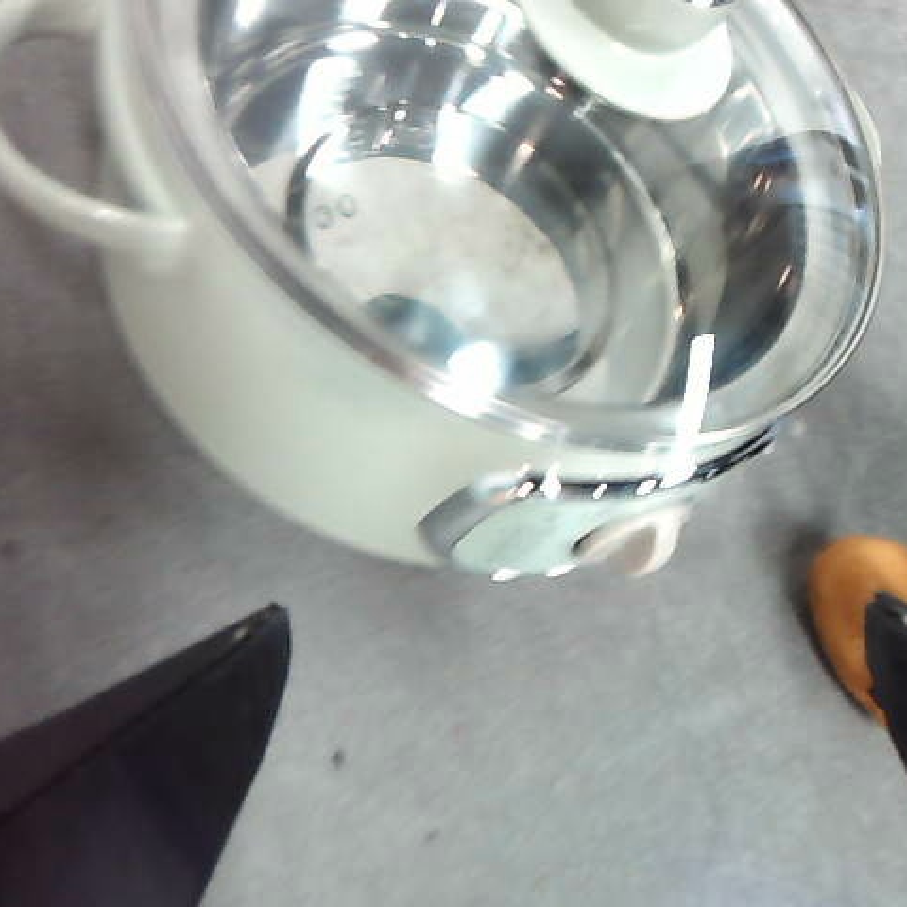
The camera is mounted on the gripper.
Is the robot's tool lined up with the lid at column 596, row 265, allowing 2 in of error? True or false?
True.
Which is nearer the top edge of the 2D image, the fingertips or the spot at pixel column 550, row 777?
The fingertips are nearer the top of the 2D image than the spot at pixel column 550, row 777.
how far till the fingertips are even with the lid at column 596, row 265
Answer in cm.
27.3 cm or so.
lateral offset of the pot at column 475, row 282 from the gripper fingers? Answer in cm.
4.5 cm to the left or so.
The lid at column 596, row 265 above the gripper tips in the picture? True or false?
True.
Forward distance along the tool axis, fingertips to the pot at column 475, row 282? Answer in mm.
Estimated 256 mm.
